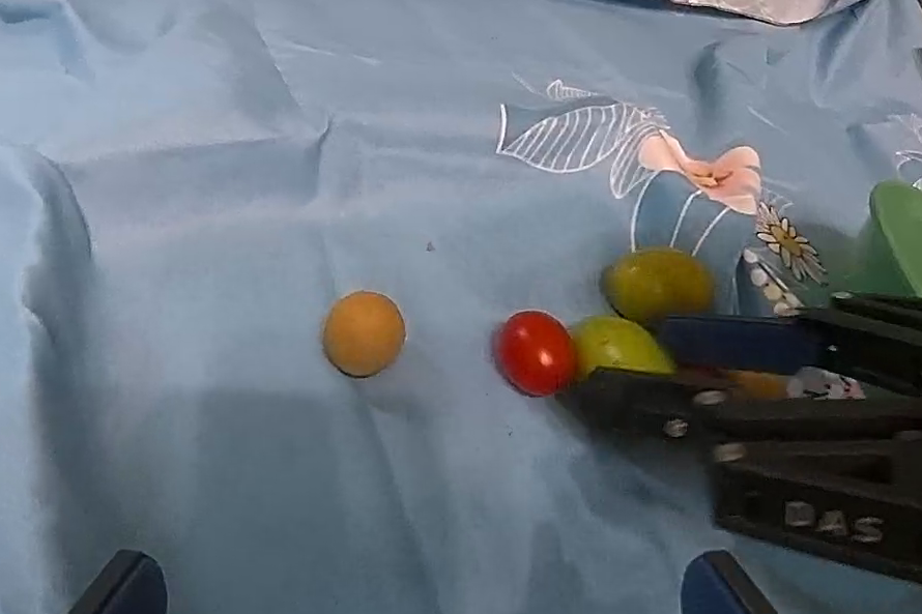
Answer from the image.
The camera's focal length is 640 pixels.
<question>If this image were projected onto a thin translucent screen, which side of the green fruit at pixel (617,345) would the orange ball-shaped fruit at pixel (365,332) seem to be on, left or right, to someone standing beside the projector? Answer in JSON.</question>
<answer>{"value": "left"}</answer>
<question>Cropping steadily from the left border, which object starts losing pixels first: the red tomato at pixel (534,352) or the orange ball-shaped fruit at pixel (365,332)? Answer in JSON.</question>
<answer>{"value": "the orange ball-shaped fruit"}</answer>
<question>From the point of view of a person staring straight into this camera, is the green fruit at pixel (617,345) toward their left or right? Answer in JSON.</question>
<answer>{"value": "left"}</answer>
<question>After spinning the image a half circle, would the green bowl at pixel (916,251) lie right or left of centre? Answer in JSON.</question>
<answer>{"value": "left"}</answer>
